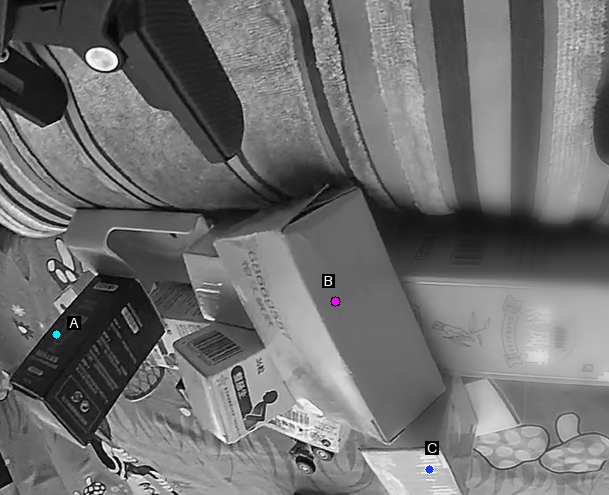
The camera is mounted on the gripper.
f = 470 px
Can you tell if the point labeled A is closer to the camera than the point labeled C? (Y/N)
N
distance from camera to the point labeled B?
Around 15.2 centimetres
